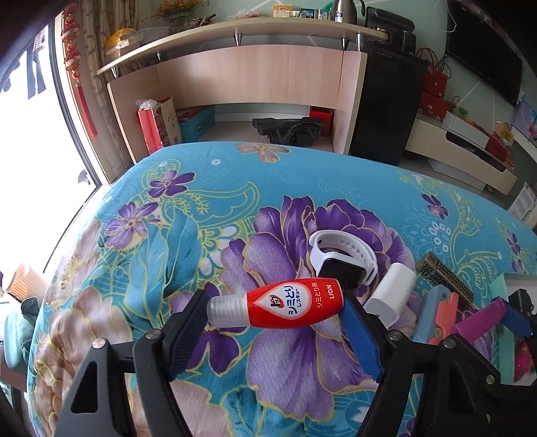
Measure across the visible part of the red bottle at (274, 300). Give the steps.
Physical span ≈ 2.5 cm
Endpoints: (272, 283), (278, 328)
Span in pixels = √((278 − 272)² + (328 − 283)²) = 45 px
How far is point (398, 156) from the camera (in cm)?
101.9
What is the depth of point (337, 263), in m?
0.15
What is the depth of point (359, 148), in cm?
105.5
